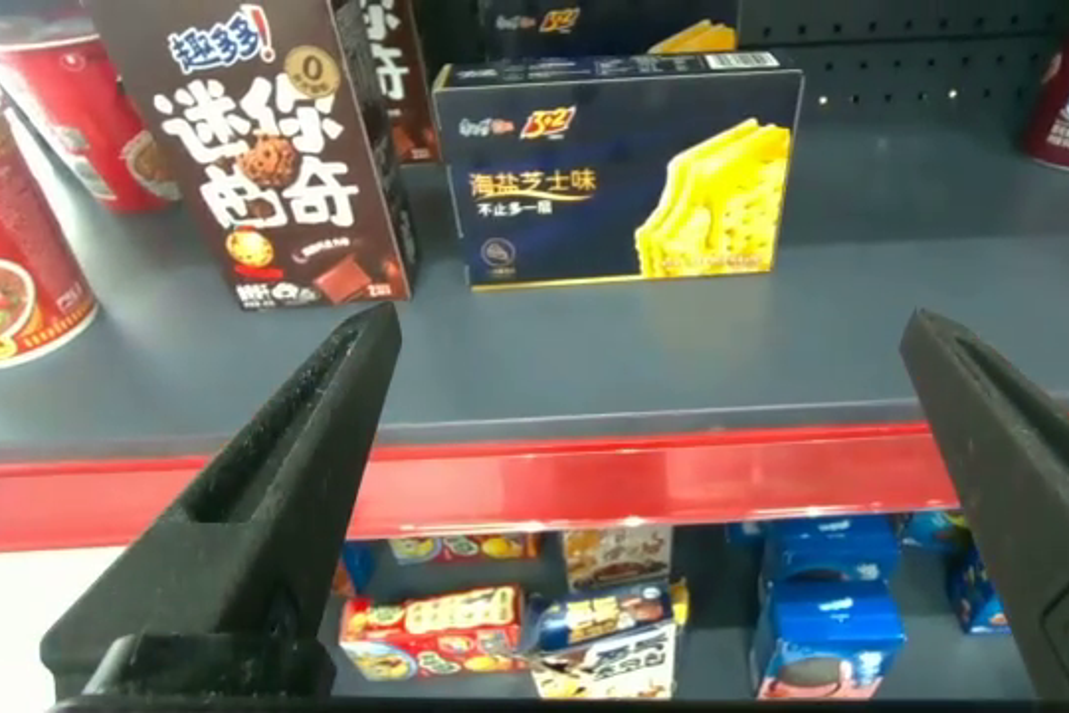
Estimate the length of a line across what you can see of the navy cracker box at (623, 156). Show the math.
True span ≈ 10.4 cm
Endpoints: (617, 58), (631, 279)
Span in pixels = √((631 - 617)² + (279 - 58)²) = 221 px
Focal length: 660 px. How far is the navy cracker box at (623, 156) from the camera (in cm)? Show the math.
Depth = focal length · true span / span in pixels = 660 · 10.4 / 221 = 31.1 cm
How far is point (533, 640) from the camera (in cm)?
45.5
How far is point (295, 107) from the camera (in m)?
0.26
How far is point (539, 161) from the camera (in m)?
0.29
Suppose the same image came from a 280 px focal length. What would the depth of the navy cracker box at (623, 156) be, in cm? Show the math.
Depth = focal length · true span / span in pixels = 280 · 10.4 / 221 = 13.2 cm
